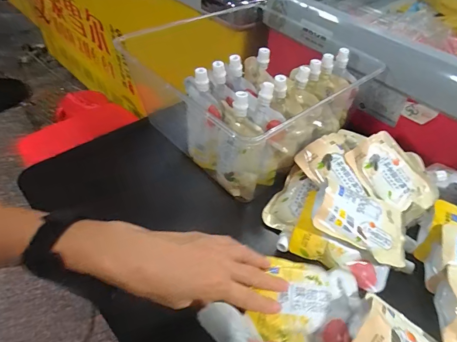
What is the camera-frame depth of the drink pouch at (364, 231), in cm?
41.3
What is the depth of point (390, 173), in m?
0.451
